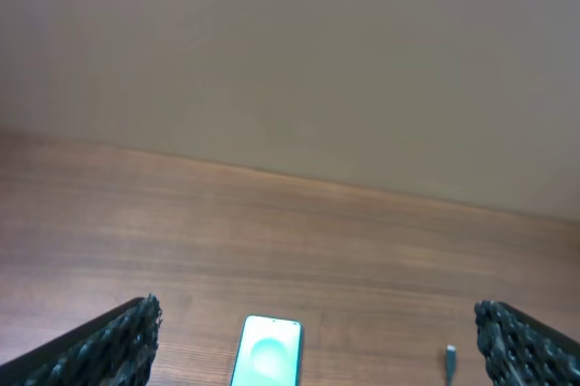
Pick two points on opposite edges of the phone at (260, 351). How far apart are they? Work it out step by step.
Physical size ~ 7.0 cm
Edge pixels: (237, 350), (299, 355)
Size in the image = sqrt((299 - 237)**2 + (355 - 350)**2) = 62 px
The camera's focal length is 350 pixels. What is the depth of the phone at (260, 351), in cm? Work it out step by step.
Distance = focal length * physical size / size in the image = 350 * 7.0 / 62 = 39.5 cm
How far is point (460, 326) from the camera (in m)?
0.48
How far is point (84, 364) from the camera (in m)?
0.07
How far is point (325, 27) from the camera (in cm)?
50.2
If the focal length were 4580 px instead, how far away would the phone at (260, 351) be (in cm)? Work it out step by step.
Distance = focal length * physical size / size in the image = 4580 * 7.0 / 62 = 517.1 cm
